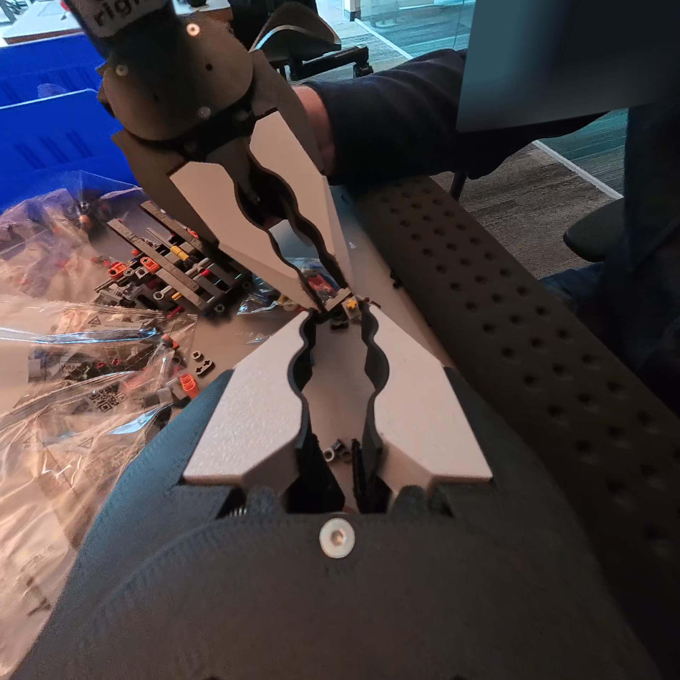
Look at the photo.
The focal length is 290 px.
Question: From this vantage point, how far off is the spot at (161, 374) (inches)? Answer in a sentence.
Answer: In camera coordinates, the spot at (161, 374) has a depth of 7.6 inches.

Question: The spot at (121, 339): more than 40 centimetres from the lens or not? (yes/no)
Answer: No.

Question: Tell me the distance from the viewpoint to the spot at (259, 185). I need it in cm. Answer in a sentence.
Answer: The z-distance from the camera to the spot at (259, 185) is 17.2 centimetres.

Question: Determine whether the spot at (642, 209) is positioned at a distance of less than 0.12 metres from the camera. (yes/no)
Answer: No.

